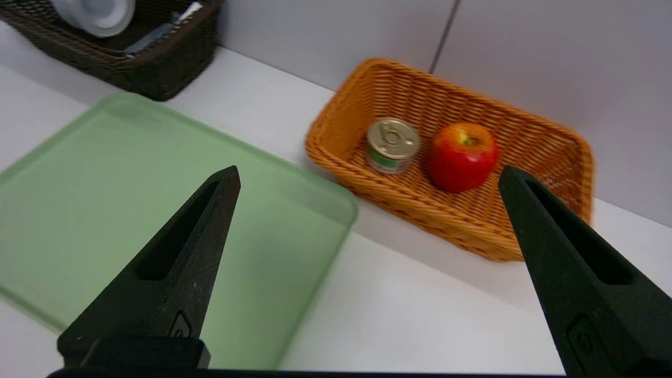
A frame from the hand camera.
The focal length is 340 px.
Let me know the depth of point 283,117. Roughly 49.4 cm from the viewpoint.
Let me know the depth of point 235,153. Roughly 44.5 cm from the viewpoint.
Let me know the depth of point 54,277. Roughly 33.5 cm from the viewpoint.
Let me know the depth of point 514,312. Roughly 36.3 cm from the viewpoint.
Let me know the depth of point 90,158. Roughly 41.9 cm from the viewpoint.
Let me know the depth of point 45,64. Roughly 50.5 cm from the viewpoint.
